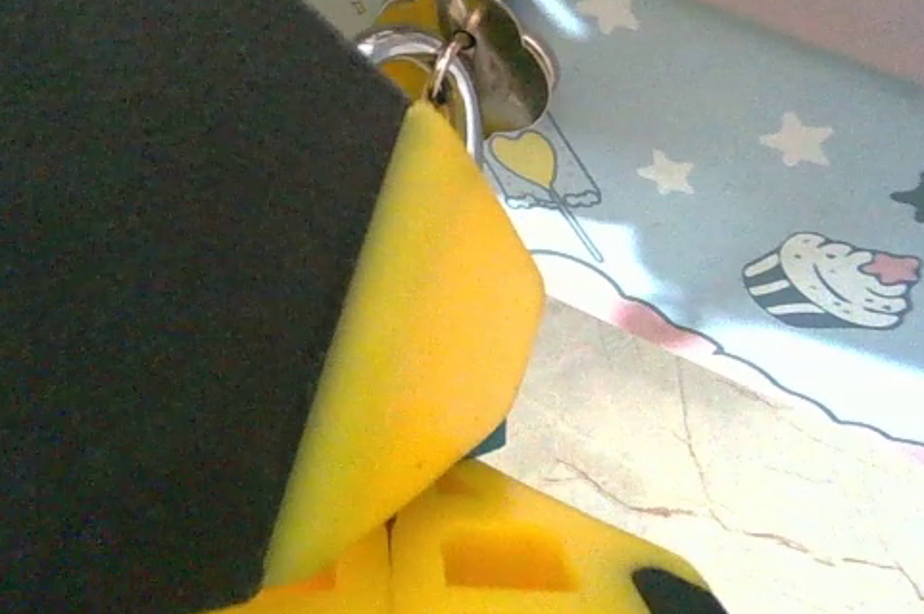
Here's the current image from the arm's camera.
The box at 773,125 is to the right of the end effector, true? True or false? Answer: True
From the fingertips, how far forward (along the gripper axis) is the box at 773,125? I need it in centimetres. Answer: About 2.0 cm
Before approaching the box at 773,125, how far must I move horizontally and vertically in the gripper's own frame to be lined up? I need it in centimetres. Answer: Right by 4.7 cm, up by 4.0 cm
